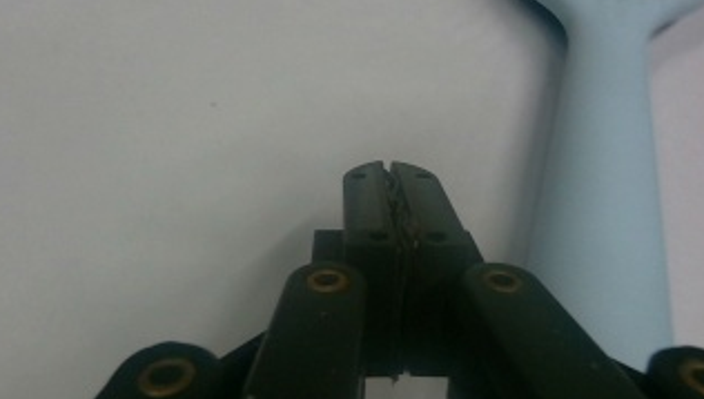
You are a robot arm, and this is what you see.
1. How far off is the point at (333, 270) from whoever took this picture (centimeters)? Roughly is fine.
7 cm
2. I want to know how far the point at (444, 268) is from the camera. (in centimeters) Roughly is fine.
8 cm
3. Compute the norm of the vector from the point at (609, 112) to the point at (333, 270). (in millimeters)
77 mm
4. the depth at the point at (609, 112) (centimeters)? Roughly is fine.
11 cm
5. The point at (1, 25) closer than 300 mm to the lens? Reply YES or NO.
YES
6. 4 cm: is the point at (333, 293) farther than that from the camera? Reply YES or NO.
YES
